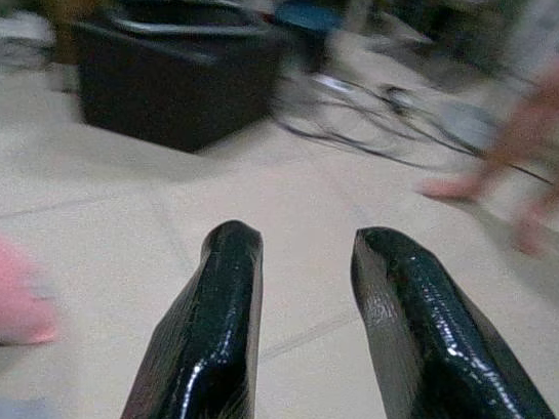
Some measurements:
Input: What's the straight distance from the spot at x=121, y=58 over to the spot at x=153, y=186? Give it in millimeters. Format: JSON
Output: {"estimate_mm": 311}
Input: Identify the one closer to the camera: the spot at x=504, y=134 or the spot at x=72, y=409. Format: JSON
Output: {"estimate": "spot at x=72, y=409"}
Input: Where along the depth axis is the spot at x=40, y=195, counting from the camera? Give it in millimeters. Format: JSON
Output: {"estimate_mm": 945}
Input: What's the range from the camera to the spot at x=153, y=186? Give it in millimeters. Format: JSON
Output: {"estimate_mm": 1026}
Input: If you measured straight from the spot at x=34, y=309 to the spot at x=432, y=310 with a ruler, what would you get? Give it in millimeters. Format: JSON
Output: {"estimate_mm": 805}
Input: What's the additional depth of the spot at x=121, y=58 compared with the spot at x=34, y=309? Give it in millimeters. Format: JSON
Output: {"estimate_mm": 255}
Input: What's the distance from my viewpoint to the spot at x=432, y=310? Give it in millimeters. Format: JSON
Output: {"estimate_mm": 64}
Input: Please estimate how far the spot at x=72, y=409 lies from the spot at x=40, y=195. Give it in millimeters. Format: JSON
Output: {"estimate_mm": 488}
